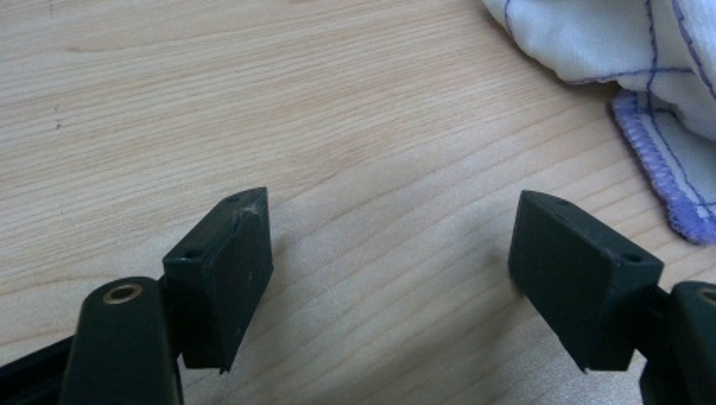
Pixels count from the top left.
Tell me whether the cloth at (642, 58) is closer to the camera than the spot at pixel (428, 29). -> yes
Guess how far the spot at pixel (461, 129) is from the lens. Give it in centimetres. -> 12.7 centimetres
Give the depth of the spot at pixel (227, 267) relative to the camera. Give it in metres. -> 0.067 metres
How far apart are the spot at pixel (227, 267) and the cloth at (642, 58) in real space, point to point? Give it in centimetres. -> 13.6 centimetres
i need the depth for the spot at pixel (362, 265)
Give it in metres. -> 0.104 metres
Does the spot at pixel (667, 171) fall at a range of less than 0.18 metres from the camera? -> yes
